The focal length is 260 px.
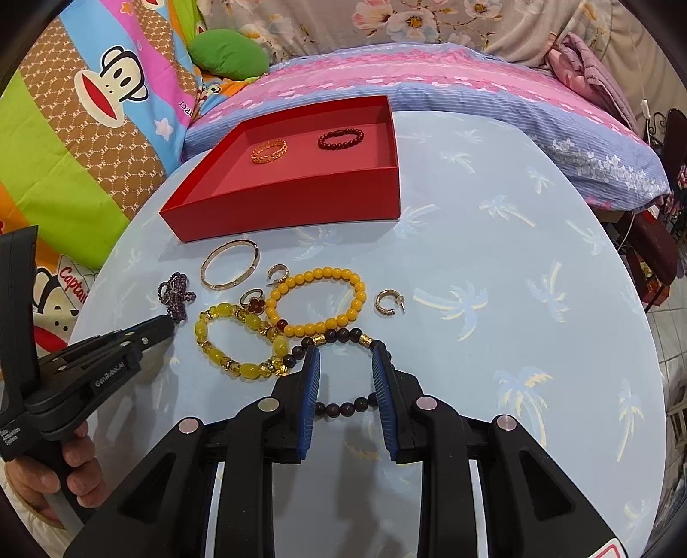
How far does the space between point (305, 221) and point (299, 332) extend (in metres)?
0.10

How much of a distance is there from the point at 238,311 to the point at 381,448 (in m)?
0.14

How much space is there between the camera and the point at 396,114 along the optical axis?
1.199ft

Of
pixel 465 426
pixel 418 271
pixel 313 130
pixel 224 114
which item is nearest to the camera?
pixel 465 426

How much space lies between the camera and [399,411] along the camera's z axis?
78mm

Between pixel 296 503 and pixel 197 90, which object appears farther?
pixel 197 90

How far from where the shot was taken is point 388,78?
0.44m

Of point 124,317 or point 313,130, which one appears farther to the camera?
point 313,130

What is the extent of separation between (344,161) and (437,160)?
10.9 cm

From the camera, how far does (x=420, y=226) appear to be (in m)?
0.21

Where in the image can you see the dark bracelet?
(343, 405)

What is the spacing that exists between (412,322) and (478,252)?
0.261 feet

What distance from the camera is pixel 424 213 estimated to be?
217 millimetres

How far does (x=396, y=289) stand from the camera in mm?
180

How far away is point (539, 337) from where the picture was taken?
138 mm

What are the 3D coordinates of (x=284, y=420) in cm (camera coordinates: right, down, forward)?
(-1.9, 4.1, 7.5)

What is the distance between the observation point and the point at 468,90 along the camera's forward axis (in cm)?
35.8

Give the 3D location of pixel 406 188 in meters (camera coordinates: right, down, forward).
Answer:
(0.060, -0.098, 0.241)
